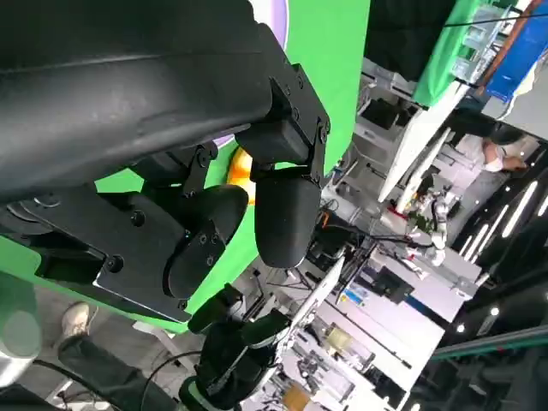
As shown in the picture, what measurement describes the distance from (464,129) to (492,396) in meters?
3.045

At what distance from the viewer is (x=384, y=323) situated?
357.4 centimetres

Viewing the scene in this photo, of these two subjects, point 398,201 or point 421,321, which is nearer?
point 398,201

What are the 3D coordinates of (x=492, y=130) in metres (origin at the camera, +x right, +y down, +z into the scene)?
(1.791, -0.639, 2.791)

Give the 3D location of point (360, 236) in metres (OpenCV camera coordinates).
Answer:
(0.793, 0.290, 3.252)

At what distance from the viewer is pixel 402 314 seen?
363.4 centimetres

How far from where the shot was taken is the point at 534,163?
15.104ft

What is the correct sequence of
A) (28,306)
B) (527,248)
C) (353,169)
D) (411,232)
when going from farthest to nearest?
(527,248), (353,169), (411,232), (28,306)

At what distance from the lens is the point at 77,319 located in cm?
143.4

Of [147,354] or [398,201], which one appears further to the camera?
[398,201]

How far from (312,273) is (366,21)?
1820mm

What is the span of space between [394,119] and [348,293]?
5.912ft

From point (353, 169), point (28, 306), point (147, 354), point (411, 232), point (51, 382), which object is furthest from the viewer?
point (353, 169)

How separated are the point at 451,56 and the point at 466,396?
4.405 metres

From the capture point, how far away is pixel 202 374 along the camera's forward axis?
0.360 m

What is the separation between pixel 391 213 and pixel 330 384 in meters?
1.603

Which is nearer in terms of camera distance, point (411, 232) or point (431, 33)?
point (431, 33)

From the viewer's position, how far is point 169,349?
2.254 m

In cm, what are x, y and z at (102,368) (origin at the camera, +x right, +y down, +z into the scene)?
(-72.8, 67.3, 138.1)

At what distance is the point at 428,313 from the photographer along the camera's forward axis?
3701 millimetres

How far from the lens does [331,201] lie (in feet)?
9.833

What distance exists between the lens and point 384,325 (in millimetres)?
3559

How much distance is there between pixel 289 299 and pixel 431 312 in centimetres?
156.1
